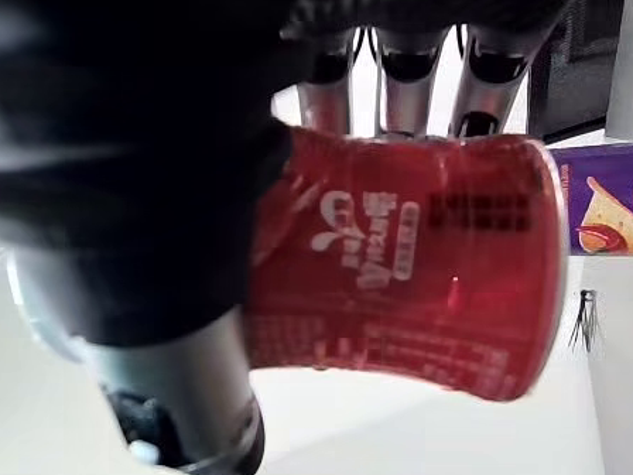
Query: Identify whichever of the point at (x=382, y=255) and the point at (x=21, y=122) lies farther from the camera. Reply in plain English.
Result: The point at (x=382, y=255), by depth.
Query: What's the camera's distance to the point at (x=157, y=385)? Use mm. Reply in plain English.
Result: Looks like 71 mm.
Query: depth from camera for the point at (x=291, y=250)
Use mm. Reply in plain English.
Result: 86 mm, roughly.
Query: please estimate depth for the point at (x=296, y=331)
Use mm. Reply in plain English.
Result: Looks like 88 mm.
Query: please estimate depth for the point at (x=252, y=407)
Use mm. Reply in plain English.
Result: Roughly 84 mm from the viewpoint.
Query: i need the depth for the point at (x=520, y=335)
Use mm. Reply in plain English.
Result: Maybe 83 mm.
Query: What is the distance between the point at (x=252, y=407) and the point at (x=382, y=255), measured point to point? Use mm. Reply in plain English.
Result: About 39 mm apart.
